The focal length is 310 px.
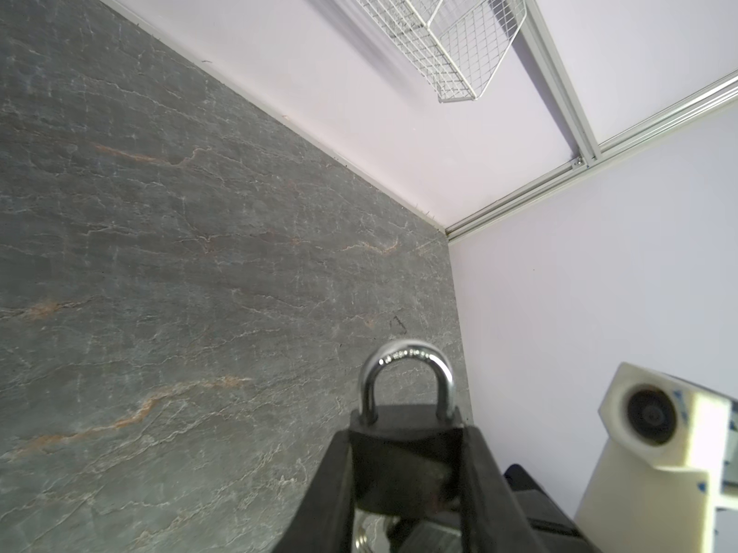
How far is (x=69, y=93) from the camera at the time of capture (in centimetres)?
36.0

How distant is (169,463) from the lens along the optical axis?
12.40 inches

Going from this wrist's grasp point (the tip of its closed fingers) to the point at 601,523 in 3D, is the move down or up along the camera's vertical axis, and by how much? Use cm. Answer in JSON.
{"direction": "down", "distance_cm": 4.9}

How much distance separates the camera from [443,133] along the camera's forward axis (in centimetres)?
62.9

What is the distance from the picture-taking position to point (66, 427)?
0.923 feet

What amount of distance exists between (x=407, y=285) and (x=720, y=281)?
21.70 inches

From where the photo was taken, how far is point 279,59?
1.663 ft

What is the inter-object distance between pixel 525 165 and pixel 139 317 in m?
0.759

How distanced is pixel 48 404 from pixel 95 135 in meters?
0.254

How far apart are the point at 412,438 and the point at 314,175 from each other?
1.786 feet

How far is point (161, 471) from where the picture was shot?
0.310m

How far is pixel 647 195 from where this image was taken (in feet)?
1.903

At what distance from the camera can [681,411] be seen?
0.104 m

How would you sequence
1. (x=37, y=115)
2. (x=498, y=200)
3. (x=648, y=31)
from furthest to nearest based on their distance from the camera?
1. (x=498, y=200)
2. (x=648, y=31)
3. (x=37, y=115)

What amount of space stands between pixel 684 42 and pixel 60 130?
0.860 meters

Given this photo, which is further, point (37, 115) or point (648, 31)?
point (648, 31)

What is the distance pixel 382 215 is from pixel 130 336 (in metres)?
0.475

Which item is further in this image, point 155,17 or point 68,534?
point 155,17

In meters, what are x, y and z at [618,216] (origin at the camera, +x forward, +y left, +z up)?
(0.607, -0.531, 0.119)

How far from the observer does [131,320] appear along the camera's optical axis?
331 millimetres

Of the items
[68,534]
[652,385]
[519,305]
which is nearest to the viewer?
[652,385]

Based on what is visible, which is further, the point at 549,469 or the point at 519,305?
the point at 519,305

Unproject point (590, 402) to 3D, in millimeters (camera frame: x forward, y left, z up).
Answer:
(562, -429, -228)

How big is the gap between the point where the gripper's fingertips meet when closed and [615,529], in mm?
106

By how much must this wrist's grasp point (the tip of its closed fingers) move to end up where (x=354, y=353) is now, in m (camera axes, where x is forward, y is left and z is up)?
(0.413, 0.028, -0.066)

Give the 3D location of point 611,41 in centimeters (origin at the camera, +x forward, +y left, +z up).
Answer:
(45.5, -39.0, 35.2)

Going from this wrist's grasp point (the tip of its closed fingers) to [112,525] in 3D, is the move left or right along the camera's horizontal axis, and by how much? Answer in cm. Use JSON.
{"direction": "left", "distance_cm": 21.6}
